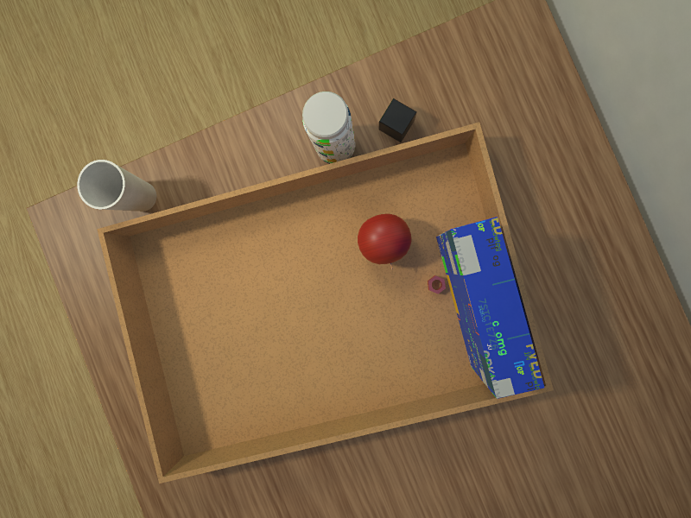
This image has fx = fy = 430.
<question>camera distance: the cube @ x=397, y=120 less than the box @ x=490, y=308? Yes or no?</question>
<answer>no</answer>
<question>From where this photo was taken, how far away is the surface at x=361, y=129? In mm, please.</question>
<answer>713 millimetres</answer>
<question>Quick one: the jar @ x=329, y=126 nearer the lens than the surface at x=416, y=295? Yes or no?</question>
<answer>yes</answer>
